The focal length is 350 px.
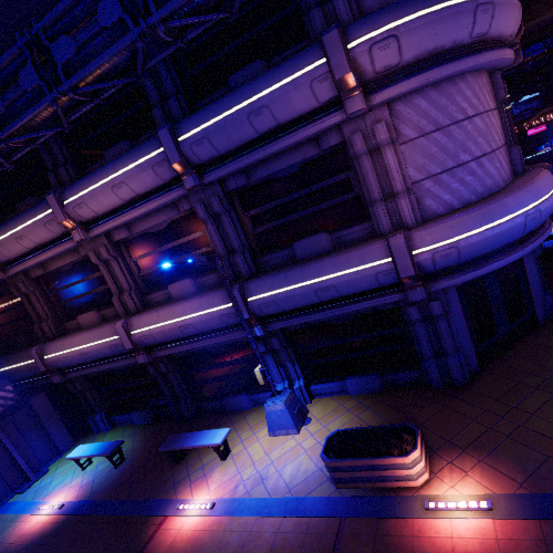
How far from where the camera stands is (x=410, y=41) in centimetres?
715

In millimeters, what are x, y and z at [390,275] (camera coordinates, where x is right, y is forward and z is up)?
(2881, 8606, 14)

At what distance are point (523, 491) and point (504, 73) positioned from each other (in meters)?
18.2

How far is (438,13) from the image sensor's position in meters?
7.00

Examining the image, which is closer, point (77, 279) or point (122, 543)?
point (122, 543)

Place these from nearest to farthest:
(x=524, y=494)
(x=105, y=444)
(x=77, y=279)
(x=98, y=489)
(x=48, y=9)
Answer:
(x=524, y=494)
(x=48, y=9)
(x=98, y=489)
(x=105, y=444)
(x=77, y=279)

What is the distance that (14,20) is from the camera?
9.08 m

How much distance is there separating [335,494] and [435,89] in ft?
31.9

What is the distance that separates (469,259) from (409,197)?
6.83 feet

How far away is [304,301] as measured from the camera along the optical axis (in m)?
9.83

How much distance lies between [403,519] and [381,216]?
261 inches

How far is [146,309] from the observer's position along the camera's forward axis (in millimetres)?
13410

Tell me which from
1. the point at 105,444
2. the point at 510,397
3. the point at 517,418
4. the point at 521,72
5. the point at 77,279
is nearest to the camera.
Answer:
the point at 517,418

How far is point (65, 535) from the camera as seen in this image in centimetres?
1059

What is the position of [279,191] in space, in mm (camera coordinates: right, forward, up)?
(126, 10348, 2462)

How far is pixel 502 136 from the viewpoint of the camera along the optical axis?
31.1ft

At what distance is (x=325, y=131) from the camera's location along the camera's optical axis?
8.97 m

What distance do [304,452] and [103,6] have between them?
35.4ft

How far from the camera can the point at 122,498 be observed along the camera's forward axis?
11.2m

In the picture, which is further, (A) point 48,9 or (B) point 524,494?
(A) point 48,9

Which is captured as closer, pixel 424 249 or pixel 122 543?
pixel 424 249

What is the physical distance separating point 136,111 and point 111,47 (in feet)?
15.5

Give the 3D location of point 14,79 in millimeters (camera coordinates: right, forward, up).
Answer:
(-5626, 8225, 4286)
